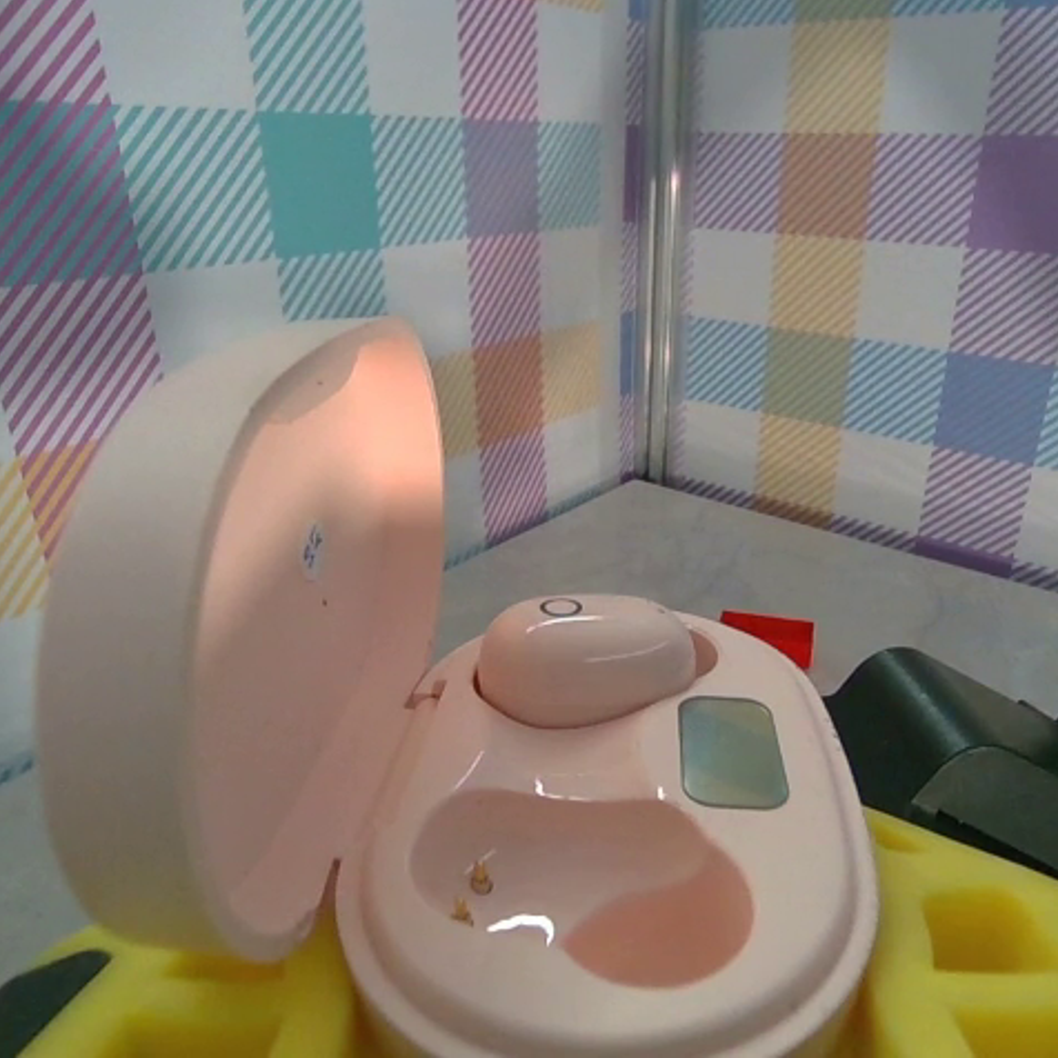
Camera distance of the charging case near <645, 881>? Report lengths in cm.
approximately 6.2 cm
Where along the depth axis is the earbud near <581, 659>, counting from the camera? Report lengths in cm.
approximately 7.8 cm
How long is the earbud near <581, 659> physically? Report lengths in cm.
approximately 2.0 cm
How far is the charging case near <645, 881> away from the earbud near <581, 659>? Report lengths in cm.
approximately 2.2 cm
